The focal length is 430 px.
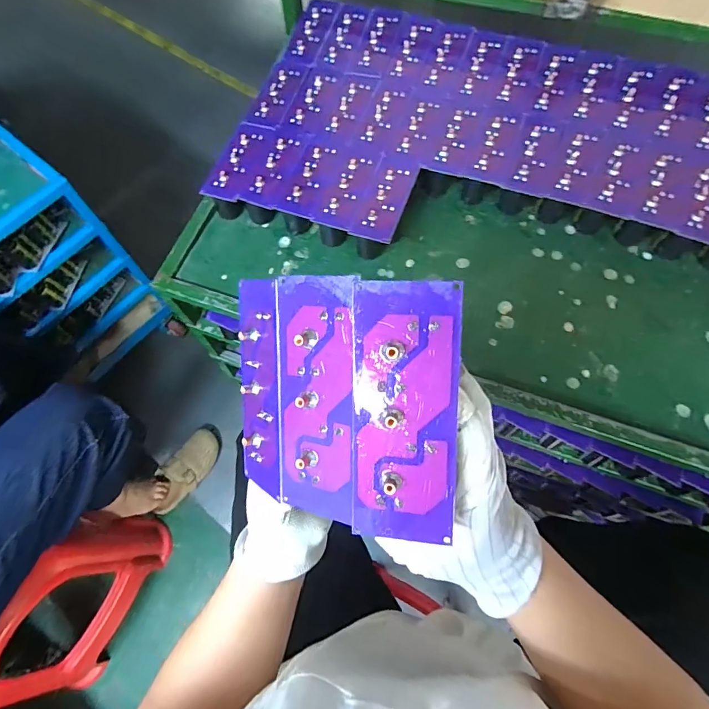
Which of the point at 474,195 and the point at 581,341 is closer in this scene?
the point at 581,341

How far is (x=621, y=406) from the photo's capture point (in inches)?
20.11

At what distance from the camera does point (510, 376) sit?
522mm

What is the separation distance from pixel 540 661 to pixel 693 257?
54.0cm

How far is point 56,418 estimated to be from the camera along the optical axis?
2.096 feet

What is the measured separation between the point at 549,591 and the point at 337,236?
0.47 meters

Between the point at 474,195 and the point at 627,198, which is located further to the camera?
the point at 474,195

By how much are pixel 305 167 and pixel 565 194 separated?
34.6 cm

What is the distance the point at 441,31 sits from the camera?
66.9cm

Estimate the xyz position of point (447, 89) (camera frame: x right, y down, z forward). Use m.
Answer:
(0.137, -0.394, 0.637)

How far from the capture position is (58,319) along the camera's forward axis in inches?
38.67

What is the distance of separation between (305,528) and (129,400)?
3.576 ft

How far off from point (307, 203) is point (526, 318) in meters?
0.32

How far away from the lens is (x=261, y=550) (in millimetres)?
317

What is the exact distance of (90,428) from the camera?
668 mm

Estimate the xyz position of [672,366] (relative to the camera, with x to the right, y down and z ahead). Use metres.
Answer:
(0.378, 0.014, 0.528)

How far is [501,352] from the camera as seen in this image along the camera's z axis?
0.53m

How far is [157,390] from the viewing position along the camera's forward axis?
126.1cm

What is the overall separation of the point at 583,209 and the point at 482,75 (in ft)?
0.85

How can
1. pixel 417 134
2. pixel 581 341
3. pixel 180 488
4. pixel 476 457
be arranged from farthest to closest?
pixel 180 488 → pixel 417 134 → pixel 581 341 → pixel 476 457

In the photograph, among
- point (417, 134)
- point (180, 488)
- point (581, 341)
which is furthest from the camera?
point (180, 488)

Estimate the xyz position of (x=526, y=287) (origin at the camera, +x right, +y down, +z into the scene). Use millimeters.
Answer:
(223, -88, 571)

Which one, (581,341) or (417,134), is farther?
(417,134)
